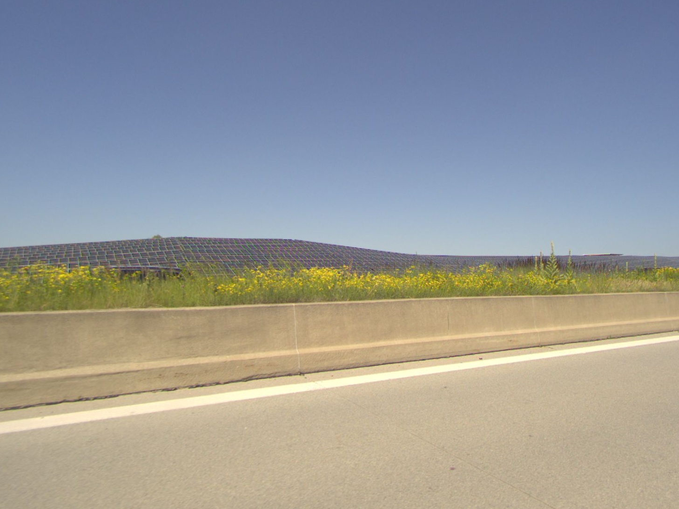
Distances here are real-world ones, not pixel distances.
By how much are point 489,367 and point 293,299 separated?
2.98m

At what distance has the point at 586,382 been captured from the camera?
5.88 meters

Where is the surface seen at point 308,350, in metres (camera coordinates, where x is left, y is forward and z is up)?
(0.42, 6.22, -1.25)

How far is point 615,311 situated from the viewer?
1018 centimetres

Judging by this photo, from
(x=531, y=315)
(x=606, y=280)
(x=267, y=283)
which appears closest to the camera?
(x=267, y=283)

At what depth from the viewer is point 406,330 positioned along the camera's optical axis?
714cm

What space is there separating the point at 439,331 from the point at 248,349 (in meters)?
3.23

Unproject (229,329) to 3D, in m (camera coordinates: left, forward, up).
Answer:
(1.39, 5.80, -0.92)

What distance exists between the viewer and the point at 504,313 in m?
8.37

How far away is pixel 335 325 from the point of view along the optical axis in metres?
6.50

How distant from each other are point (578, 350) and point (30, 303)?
8423 millimetres

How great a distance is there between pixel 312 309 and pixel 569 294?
233 inches

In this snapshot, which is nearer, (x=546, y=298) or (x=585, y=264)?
(x=546, y=298)

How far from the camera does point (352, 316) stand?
6711 mm

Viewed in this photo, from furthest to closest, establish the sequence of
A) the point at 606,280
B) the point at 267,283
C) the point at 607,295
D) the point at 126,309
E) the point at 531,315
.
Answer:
the point at 606,280, the point at 607,295, the point at 531,315, the point at 267,283, the point at 126,309

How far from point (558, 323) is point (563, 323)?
16cm

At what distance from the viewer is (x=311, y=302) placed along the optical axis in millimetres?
6486

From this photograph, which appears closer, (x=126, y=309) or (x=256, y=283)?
(x=126, y=309)

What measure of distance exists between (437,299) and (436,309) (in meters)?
0.17

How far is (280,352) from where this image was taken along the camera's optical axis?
19.8 feet

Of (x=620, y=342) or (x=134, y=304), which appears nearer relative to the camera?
(x=134, y=304)

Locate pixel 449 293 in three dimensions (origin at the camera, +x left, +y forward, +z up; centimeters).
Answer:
(-195, 810, -66)

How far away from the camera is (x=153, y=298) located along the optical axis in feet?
19.0
